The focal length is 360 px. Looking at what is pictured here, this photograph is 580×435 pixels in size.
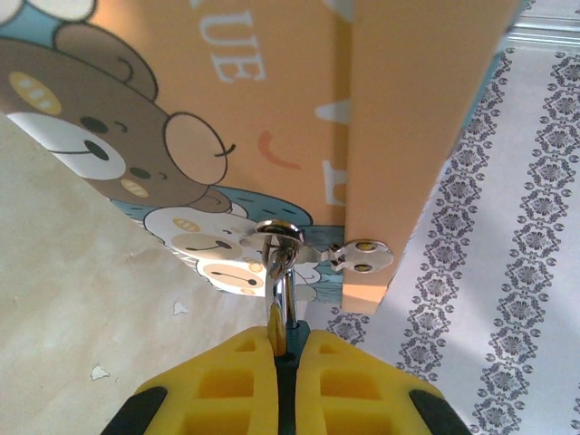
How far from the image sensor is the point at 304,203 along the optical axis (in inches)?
2.96

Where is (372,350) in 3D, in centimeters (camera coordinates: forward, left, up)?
(63.4, -15.9, -23.2)

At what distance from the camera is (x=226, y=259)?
4.66 inches

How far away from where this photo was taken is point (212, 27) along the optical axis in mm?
43

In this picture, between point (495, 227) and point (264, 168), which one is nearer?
point (264, 168)

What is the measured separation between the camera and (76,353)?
0.122 meters

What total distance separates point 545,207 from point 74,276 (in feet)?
2.310

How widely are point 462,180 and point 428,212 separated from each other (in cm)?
8.2

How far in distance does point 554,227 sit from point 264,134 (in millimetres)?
702

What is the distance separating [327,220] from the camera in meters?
0.080

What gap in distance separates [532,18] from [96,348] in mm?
793

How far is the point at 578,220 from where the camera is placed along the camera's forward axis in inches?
22.97

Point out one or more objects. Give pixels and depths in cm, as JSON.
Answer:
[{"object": "padlock", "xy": [294, 331], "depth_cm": 8.5}, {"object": "silvery shackle", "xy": [283, 280], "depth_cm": 8.4}]

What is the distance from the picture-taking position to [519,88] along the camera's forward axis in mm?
629

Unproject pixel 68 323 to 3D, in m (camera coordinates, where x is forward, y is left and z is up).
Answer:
(0.115, 0.070, -0.033)

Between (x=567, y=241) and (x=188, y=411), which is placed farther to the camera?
(x=567, y=241)

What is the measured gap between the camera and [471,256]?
0.616 metres

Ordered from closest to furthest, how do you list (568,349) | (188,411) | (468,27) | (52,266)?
(468,27) → (188,411) → (52,266) → (568,349)
